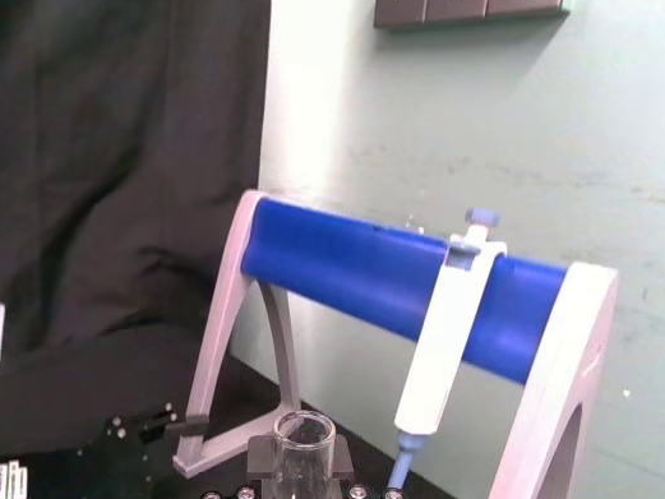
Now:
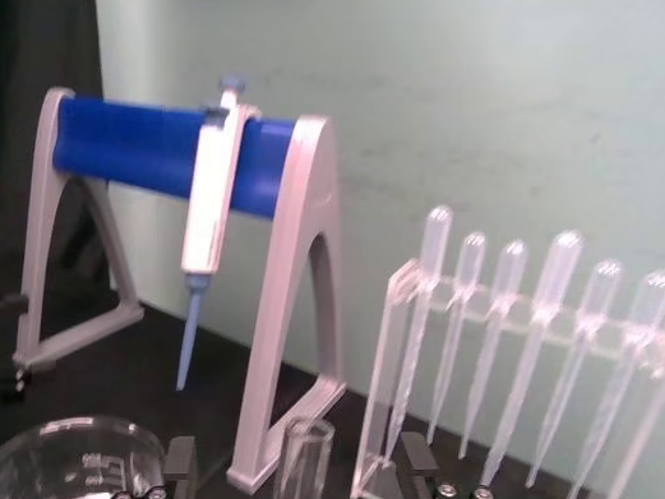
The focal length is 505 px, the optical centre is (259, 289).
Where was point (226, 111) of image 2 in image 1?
[477, 251]
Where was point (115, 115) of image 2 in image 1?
[321, 226]
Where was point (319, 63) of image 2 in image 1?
[520, 154]
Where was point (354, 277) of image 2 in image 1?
hidden
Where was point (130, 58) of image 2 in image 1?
[303, 138]
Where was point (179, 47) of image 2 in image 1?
[355, 131]
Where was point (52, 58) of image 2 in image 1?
[233, 141]
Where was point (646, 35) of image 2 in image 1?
out of view
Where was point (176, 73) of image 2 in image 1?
[350, 155]
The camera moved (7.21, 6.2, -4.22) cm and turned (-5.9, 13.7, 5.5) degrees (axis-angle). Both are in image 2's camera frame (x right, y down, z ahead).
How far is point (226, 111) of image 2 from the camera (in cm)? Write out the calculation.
Same point in image 1: (477, 251)
Lens distortion: small
Corrected for the turn = (477, 251) rotated by (5.9, -13.7, -5.5) degrees = (340, 188)
Shift in x = 340 - 226 = 114 px
Pixels from centre = 340 - 259 = 81 px
Depth = (focal length · move right - pixels from centre · move ahead) / shift = (505 · 7.21 - 81 · (-4.22)) / 114 = (3641.05 - (-341.82)) / 114 = 3982.87 / 114 = 34.9 cm
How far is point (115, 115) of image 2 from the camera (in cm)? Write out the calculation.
Same point in image 1: (321, 226)
Lens distortion: small
Corrected for the turn = (321, 226) rotated by (5.9, -13.7, -5.5) degrees = (191, 172)
Shift in x = 191 - 115 = 76 px
Pixels from centre = 191 - 259 = -68 px
Depth = (focal length · move right - pixels from centre · move ahead) / shift = (505 · 7.21 - (-68) · (-4.22)) / 76 = (3641.05 - 286.96) / 76 = 3354.09 / 76 = 44.1 cm
